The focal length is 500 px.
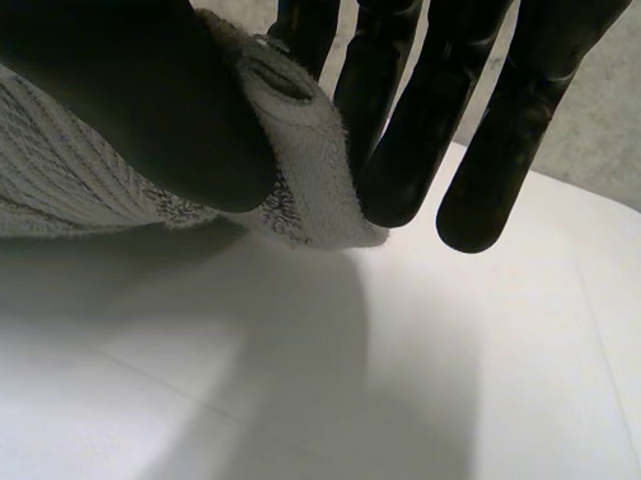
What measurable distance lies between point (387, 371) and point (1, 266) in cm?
16.8

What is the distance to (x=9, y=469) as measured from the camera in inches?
5.58

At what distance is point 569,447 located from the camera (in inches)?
8.66

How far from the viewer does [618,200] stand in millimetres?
615

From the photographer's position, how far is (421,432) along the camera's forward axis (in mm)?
201

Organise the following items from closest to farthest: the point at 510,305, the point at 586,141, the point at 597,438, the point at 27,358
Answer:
the point at 27,358
the point at 597,438
the point at 510,305
the point at 586,141

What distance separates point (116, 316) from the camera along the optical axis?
0.199m

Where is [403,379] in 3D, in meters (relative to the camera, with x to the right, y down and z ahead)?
(0.037, 0.062, 0.225)

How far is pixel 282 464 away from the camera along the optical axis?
0.170m

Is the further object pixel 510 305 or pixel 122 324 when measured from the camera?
pixel 510 305

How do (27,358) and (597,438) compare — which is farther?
(597,438)

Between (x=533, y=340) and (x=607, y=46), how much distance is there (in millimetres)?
435

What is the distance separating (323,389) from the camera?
0.673 ft

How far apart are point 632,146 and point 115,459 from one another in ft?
2.095

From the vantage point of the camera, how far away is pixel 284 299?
0.804 feet

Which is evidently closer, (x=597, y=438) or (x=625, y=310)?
(x=597, y=438)

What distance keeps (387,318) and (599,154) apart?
0.479m

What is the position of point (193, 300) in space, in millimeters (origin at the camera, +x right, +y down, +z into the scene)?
(-56, 27, 222)

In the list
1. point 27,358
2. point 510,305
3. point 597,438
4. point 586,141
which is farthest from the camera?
point 586,141

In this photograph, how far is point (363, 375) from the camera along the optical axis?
219 mm

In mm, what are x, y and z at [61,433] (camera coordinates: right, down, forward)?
(-81, 61, 155)

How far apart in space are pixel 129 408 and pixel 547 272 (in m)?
0.310

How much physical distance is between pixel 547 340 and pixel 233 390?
19.2 centimetres
